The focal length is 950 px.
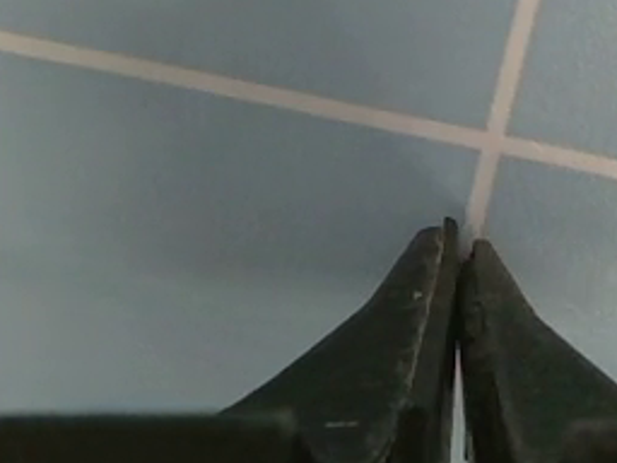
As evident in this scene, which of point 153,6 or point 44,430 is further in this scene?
point 153,6

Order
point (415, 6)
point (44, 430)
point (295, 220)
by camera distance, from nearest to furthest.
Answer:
1. point (44, 430)
2. point (415, 6)
3. point (295, 220)

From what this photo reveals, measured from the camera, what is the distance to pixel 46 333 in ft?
0.573

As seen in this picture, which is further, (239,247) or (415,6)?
(239,247)

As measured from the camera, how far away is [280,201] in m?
0.154

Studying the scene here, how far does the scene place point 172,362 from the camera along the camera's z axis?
0.569 feet

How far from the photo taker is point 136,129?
15.2cm

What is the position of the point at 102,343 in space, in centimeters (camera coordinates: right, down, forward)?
(-3.5, 1.9, 17.4)

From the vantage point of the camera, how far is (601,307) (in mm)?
154

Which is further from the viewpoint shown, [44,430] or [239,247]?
[239,247]

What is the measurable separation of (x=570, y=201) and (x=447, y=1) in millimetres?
38

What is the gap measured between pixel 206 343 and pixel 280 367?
0.044 ft

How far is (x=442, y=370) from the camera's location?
0.353ft

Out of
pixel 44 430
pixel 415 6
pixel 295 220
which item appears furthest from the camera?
pixel 295 220

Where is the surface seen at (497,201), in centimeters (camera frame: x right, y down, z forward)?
(3.0, -0.5, 14.8)

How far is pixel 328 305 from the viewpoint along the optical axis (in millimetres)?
162

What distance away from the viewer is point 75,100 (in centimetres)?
15.2

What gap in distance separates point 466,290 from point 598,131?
3.6 centimetres

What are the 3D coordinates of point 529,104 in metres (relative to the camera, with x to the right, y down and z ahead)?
(0.033, -0.019, 0.139)

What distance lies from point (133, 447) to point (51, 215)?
132 millimetres

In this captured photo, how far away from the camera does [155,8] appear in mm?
142

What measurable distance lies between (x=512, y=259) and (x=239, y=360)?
51 mm
